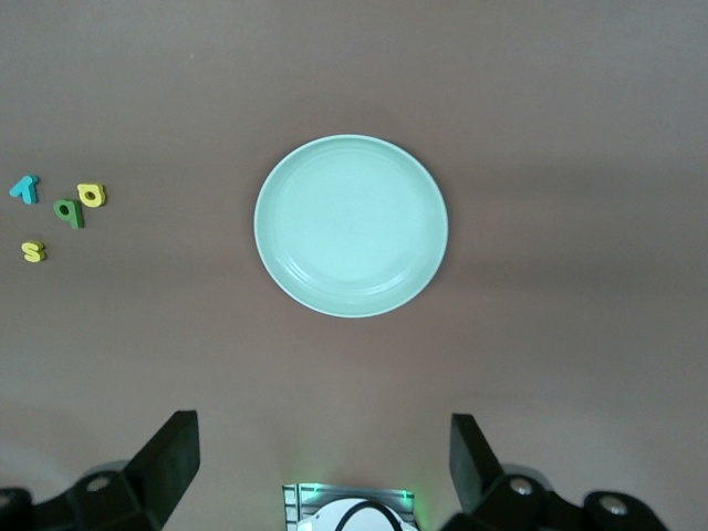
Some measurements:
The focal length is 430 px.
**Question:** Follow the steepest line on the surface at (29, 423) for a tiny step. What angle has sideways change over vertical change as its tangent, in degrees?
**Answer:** 90

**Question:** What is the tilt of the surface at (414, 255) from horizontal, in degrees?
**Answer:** 22

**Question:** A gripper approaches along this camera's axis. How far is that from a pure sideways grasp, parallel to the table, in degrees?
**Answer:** 65

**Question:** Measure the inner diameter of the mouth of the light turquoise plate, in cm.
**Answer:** 19

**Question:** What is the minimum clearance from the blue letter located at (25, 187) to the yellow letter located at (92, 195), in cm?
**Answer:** 4

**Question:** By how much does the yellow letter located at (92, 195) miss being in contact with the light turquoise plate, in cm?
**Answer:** 17

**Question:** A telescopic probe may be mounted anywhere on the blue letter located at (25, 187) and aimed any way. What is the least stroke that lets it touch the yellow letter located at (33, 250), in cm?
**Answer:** 5

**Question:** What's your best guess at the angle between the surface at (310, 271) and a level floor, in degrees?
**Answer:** 8

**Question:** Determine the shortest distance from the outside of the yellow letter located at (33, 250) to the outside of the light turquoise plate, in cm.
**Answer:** 26

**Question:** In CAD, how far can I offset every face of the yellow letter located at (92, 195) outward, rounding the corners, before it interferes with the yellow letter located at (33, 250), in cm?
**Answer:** 8

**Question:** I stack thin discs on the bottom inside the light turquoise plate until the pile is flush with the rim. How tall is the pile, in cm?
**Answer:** 2

